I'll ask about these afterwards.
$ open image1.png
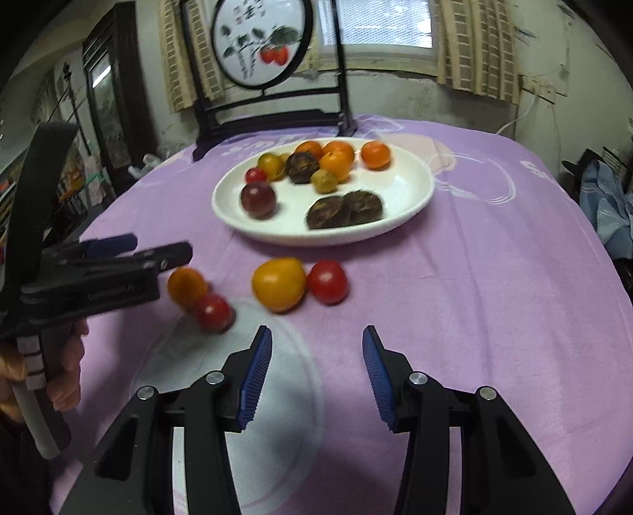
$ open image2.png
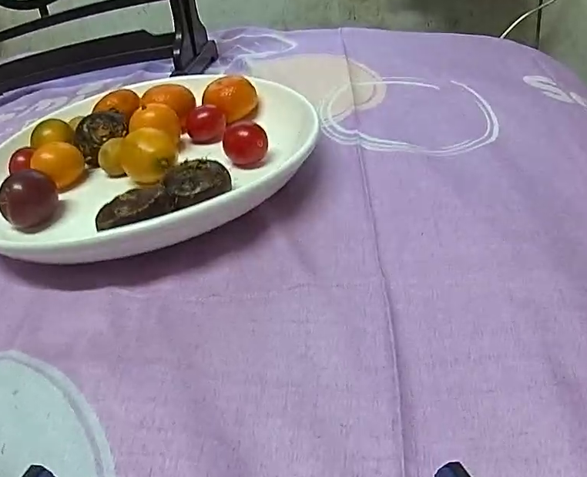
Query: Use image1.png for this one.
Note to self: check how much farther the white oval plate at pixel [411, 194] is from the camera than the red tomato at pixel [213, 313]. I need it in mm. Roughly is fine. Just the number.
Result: 91
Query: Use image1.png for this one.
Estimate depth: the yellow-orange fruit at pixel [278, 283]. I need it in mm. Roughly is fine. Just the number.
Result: 164
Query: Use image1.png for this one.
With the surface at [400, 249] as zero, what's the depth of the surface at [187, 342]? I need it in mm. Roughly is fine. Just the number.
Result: -43
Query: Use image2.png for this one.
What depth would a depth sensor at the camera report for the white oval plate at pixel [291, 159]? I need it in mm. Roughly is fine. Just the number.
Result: 258
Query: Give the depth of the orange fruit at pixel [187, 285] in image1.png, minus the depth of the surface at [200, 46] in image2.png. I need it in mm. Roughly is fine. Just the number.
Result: -340
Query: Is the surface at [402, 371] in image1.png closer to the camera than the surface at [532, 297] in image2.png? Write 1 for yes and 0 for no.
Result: 1
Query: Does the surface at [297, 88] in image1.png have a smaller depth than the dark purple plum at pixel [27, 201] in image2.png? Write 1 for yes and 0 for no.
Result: 0
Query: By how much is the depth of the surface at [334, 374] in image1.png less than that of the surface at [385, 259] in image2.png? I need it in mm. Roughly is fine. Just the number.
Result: 98
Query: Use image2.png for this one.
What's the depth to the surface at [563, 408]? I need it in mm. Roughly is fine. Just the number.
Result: 163
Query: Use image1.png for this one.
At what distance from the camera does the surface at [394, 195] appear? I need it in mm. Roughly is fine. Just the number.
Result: 262
